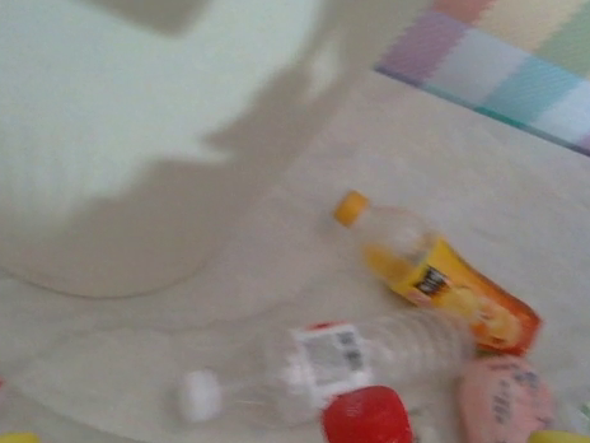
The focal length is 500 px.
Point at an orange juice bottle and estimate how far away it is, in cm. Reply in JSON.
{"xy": [403, 248], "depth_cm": 42.0}
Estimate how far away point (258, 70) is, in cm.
15.3
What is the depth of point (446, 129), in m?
0.589
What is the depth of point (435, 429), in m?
0.414
